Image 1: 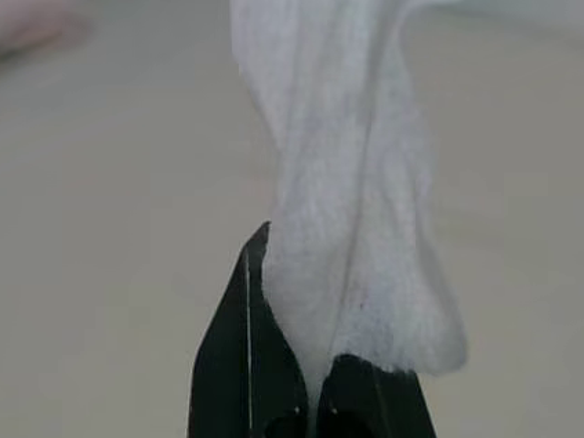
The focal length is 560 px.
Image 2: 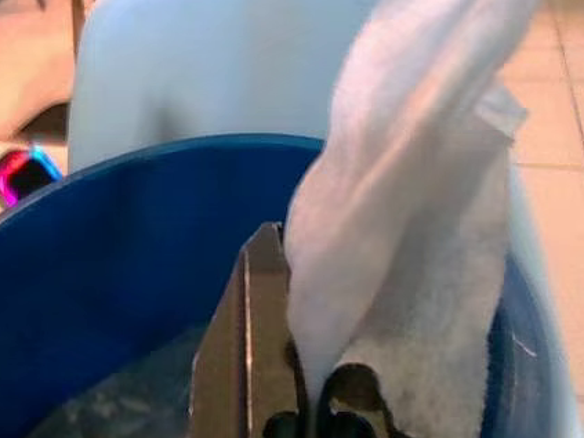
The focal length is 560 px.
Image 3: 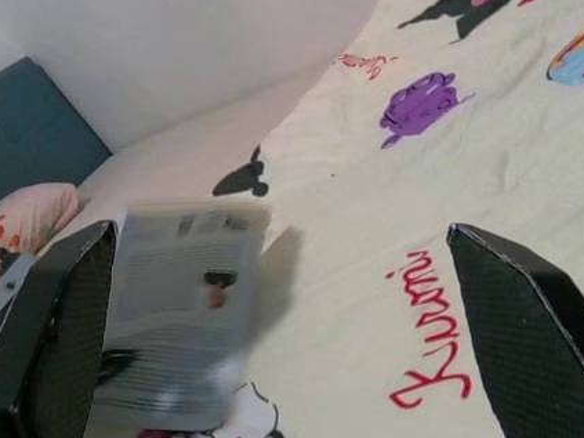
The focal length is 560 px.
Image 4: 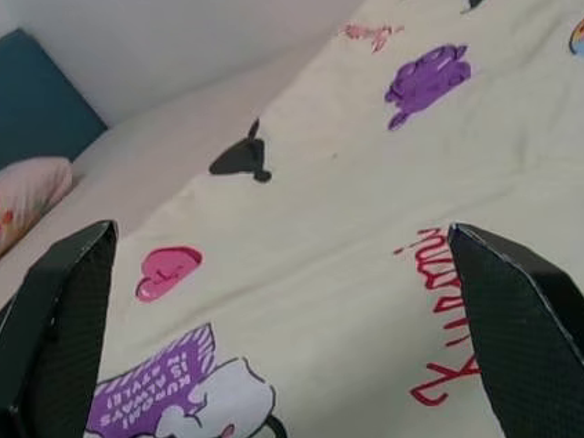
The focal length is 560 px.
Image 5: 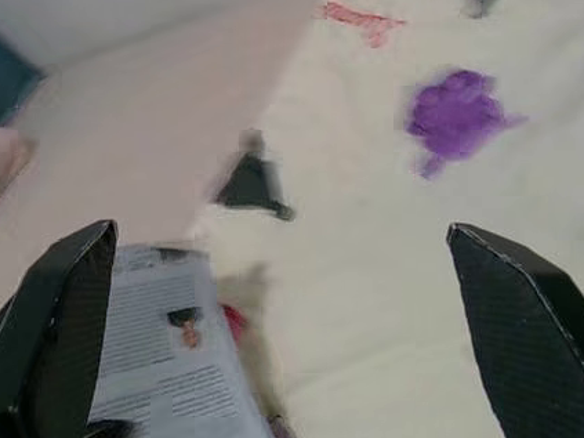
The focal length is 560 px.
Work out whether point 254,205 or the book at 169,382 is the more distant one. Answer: point 254,205
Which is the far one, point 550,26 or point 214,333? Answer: point 550,26
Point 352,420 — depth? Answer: approximately 418 mm
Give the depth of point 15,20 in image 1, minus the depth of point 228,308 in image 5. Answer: 227 mm
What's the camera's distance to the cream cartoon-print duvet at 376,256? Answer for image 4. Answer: approximately 392 mm
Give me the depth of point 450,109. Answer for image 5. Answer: approximately 555 mm
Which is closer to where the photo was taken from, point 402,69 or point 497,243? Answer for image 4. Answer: point 497,243
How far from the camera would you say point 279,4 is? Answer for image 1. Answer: approximately 91 mm
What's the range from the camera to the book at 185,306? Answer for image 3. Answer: approximately 426 mm
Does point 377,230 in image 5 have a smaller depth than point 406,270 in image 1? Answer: no
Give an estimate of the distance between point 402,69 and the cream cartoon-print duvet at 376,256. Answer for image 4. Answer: approximately 335 mm
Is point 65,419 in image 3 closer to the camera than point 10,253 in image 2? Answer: yes
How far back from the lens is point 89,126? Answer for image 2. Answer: approximately 438 mm
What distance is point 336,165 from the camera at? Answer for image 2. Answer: approximately 77 mm
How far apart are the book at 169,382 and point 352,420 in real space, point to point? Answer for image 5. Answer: approximately 133 mm
